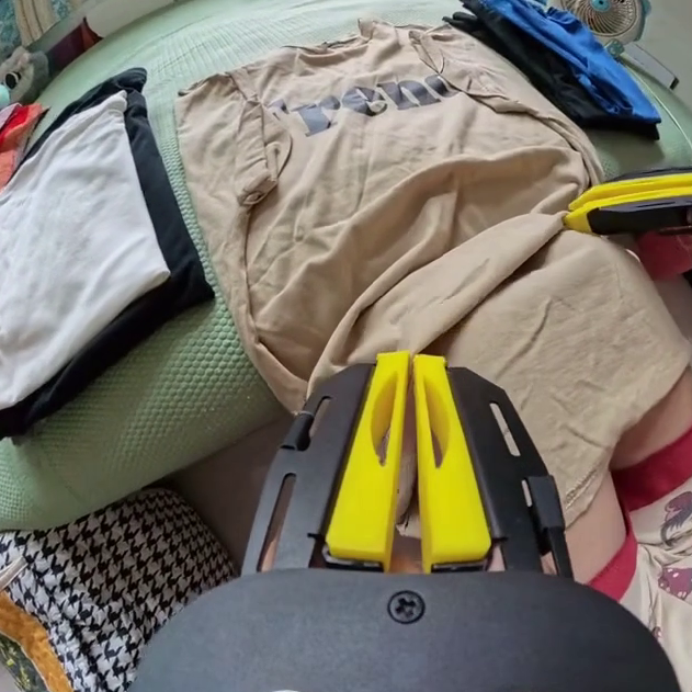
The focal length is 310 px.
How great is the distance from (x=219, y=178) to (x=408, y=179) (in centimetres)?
19.6

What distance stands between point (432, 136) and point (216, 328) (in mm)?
298

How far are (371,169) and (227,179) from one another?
0.149m

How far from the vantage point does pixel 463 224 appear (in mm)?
259

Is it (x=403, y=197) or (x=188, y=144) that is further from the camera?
(x=188, y=144)

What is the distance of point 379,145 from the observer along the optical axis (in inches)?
11.45

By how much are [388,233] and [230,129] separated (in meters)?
0.244

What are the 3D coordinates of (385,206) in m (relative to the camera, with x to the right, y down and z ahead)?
(0.031, -0.124, 0.259)

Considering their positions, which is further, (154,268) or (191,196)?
(191,196)

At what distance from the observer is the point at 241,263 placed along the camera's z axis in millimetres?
265

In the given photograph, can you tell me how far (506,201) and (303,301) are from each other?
0.733 ft

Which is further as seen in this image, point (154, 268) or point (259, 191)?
point (259, 191)

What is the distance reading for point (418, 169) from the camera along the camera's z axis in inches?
10.83

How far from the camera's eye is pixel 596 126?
0.936 ft

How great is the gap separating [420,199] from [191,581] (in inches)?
26.26

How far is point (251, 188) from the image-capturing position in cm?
27.6

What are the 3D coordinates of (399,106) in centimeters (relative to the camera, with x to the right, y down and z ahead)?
(5.0, -29.8, 31.5)

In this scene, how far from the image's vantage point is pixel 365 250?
259 mm

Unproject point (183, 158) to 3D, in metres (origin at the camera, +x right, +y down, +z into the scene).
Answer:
(-0.194, -0.212, 0.297)

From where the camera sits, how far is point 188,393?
0.264 m

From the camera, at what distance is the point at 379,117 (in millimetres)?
307
